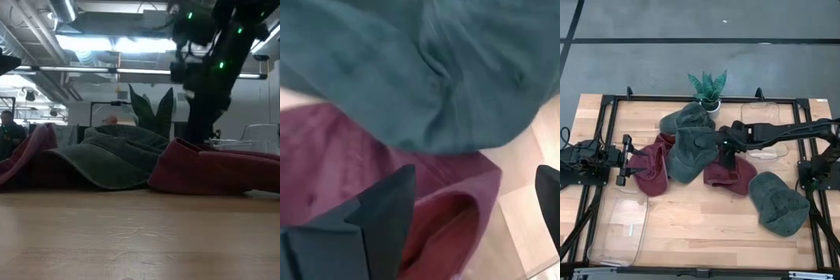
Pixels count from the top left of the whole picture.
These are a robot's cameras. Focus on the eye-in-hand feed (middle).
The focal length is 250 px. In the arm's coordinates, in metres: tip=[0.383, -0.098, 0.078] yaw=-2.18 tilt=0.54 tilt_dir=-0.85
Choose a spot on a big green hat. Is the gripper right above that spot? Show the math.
Big green hat: at (436, 70)
Where the gripper would land: (453, 181)
Offset right in the picture ≈ -0.014 m
Offset up in the picture ≈ 0.067 m
Picture right, in the arm's axes = (cos(yaw), sin(yaw)) = (cos(-2.18), sin(-2.18)) = (-0.572, -0.820)
Picture up, in the arm's axes = (-sin(yaw), cos(yaw)) = (0.820, -0.572)
Move = offset right × picture right + offset up × picture up = -0.014 × (-0.572, -0.820) + 0.067 × (0.820, -0.572) = (0.063, -0.027) m
New position = tip + move = (0.383, -0.098) + (0.063, -0.027) = (0.446, -0.125) m
Distance to move = √(0.063² + (-0.027)²) = 0.069 m
Lined up (within 0.02 m)? 0.069 ≥ 0.02, so no
